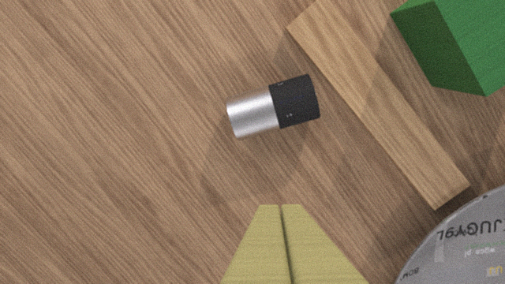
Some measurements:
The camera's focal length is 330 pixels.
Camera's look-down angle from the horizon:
75 degrees
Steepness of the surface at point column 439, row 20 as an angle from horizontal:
90 degrees
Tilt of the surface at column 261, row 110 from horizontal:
12 degrees
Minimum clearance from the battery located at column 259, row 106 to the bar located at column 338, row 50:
0.3 in
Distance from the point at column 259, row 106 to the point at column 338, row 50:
2.8 in
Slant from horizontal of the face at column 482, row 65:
0 degrees
